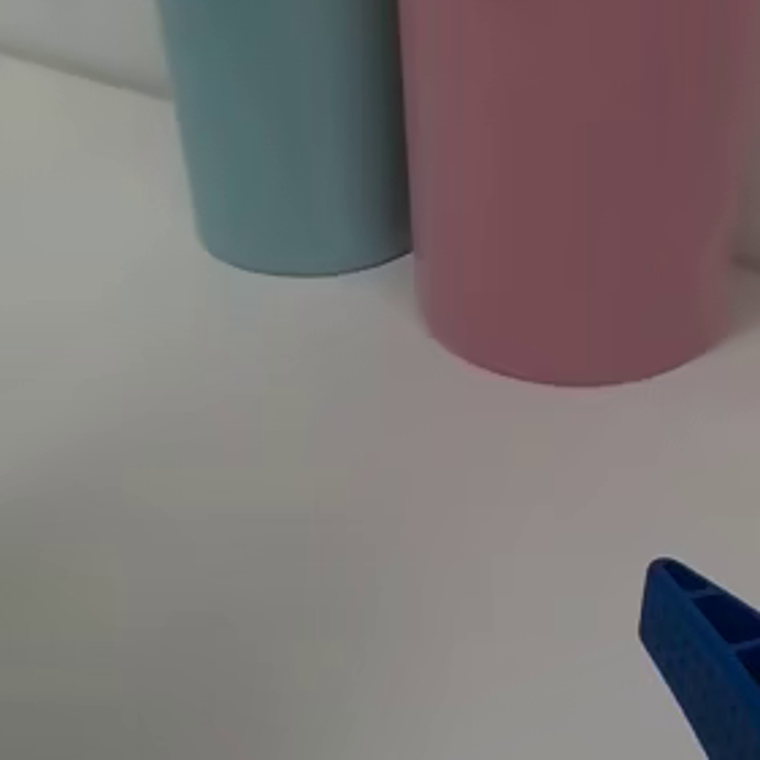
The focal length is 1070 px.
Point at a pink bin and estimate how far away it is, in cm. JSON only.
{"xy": [582, 44], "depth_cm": 39.9}
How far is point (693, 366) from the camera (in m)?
0.487
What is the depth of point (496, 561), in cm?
40.3
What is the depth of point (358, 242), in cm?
58.0
